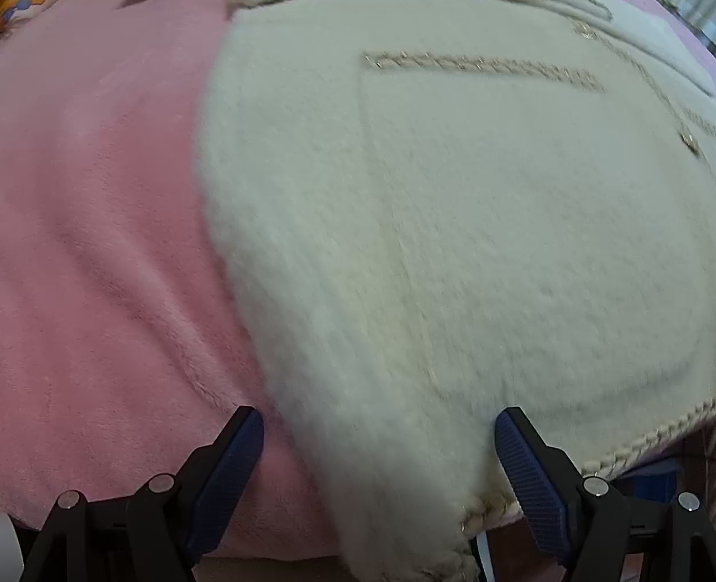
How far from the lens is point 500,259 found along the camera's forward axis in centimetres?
12.2

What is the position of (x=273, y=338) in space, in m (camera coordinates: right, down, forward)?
(-0.028, 0.015, 0.113)

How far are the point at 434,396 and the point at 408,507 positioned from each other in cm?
3.6

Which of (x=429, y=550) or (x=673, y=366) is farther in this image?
(x=673, y=366)

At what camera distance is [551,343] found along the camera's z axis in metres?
0.113

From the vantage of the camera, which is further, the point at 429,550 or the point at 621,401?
the point at 621,401

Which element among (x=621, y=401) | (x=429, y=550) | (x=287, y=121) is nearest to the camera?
(x=429, y=550)

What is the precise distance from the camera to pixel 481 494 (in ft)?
0.319

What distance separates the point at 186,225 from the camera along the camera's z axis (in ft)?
0.427

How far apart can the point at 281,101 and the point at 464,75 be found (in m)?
0.097

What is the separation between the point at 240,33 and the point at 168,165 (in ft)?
0.394

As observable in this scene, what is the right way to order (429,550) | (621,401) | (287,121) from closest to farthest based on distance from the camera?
1. (429,550)
2. (621,401)
3. (287,121)

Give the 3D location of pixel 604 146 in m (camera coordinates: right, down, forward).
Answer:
(0.132, -0.082, 0.148)

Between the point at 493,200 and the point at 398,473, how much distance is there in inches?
4.19

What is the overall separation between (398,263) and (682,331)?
140 millimetres

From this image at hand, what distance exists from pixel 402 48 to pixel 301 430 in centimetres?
20.0

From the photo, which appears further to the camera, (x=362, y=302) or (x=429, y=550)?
(x=362, y=302)

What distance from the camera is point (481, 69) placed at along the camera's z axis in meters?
0.165

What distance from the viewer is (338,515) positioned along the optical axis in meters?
0.096

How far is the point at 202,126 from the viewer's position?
0.486ft

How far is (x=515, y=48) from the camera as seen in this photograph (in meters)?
0.178

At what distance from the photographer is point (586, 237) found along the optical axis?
0.128 metres

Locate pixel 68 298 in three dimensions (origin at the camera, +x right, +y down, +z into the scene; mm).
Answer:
(-130, 0, 121)
